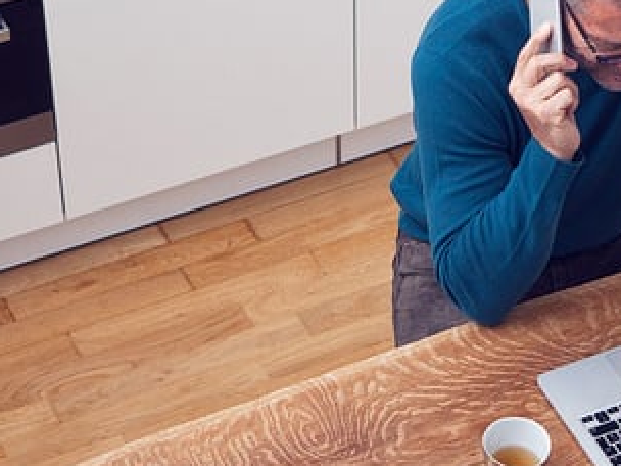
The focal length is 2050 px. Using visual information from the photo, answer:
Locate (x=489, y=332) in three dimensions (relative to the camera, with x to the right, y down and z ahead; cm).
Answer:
(23, 13, 262)

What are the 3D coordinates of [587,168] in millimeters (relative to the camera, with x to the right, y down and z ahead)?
(379, -88, 2791)

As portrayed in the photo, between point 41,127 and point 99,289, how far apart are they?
38 cm

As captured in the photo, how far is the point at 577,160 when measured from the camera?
8.59 ft

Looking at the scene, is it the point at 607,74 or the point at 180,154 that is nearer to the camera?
the point at 607,74

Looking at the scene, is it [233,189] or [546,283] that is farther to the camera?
[233,189]

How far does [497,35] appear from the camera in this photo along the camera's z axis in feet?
8.56

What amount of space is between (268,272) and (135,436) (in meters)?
0.47

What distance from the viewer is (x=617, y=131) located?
2.72m

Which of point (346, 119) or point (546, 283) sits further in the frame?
point (346, 119)

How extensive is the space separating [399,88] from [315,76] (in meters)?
0.20

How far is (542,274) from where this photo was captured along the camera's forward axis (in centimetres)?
304

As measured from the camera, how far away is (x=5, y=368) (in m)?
3.78

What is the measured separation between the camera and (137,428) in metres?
3.68

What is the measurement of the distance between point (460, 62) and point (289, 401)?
0.48 m

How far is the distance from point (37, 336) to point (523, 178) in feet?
4.91

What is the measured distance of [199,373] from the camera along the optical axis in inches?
148

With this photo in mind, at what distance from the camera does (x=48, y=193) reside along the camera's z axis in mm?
3806

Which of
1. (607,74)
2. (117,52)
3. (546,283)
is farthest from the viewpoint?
(117,52)

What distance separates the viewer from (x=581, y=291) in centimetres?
266

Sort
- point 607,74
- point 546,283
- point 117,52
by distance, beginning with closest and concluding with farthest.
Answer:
1. point 607,74
2. point 546,283
3. point 117,52

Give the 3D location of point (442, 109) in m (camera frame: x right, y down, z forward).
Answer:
(0.17, -0.16, 2.63)

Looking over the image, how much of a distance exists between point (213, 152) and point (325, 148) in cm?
30
